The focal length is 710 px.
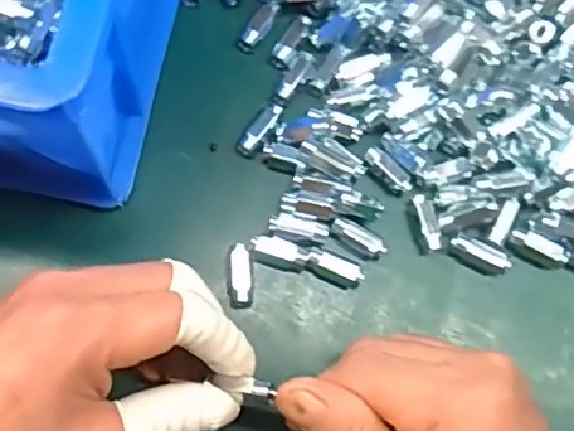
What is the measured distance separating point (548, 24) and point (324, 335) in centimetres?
18.8

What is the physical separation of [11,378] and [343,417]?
4.59 inches

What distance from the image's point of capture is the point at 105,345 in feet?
0.784

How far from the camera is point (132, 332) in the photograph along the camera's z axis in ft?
0.800

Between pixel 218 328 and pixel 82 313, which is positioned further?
pixel 218 328

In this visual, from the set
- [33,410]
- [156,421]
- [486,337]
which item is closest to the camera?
[33,410]

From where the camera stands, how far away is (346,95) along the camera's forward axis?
0.354 m

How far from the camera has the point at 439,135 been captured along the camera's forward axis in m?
0.349

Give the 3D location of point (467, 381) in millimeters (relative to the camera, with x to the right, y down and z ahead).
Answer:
(64, 59, 253)

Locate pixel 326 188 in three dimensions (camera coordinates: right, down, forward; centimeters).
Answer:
(1.9, -1.3, 33.8)

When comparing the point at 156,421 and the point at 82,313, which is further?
the point at 156,421

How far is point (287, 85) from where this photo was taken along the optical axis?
13.85 inches

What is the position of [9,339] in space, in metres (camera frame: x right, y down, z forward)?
(-0.095, 0.042, 0.240)

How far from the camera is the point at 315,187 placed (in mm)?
339

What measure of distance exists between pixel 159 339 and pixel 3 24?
0.147 meters

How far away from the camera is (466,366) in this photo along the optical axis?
26.2 cm

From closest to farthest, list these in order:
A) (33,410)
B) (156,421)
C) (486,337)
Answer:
(33,410) < (156,421) < (486,337)

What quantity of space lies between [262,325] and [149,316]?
0.293ft

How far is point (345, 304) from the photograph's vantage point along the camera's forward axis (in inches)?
13.13

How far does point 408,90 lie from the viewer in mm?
342

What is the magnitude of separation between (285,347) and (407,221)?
0.086 meters

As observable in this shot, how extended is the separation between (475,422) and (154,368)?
13.4 cm

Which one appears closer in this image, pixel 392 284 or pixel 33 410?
pixel 33 410
